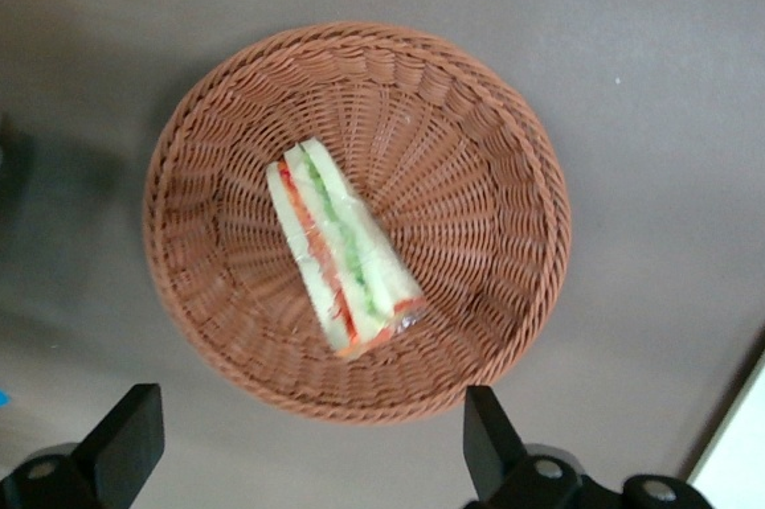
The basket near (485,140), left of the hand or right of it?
right

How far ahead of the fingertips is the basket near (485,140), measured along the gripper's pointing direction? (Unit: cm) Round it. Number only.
21

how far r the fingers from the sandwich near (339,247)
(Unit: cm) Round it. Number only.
16

